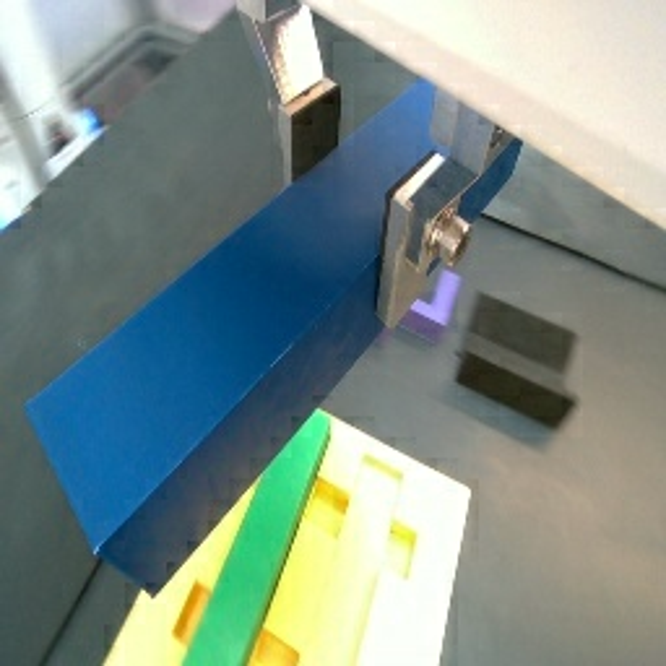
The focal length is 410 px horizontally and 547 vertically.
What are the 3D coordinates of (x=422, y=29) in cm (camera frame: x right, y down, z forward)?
(1.7, -3.9, 6.9)

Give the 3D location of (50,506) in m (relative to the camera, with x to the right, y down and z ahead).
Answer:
(-0.243, 0.113, 0.357)

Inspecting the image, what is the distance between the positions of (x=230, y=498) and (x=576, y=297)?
0.556 metres

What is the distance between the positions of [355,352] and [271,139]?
0.482 m

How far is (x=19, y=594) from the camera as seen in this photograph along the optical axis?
0.334 metres

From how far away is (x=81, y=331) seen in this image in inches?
15.33

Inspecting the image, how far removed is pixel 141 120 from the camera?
1.458 ft

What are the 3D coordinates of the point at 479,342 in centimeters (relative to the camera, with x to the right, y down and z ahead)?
(19.2, 0.6, 50.3)

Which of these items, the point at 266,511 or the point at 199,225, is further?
the point at 199,225

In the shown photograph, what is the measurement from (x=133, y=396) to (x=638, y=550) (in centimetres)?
48.3

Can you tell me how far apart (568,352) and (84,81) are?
0.937 m

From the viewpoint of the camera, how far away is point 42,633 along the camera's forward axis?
1.127 ft

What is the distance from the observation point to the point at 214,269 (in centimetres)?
13.6

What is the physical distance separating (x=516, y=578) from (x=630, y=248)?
1.297 feet

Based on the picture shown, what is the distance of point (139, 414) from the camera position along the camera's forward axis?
111mm

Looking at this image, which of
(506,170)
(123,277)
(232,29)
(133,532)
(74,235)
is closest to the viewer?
(133,532)

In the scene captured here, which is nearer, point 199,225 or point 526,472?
point 526,472

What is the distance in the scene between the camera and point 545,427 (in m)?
0.457

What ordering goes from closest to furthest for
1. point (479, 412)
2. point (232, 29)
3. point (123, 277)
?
1. point (123, 277)
2. point (479, 412)
3. point (232, 29)

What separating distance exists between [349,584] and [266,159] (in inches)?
16.96

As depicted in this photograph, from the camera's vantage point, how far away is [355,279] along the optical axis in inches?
5.41

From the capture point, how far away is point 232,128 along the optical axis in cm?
53.4

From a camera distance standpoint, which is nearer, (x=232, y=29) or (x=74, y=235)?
(x=74, y=235)
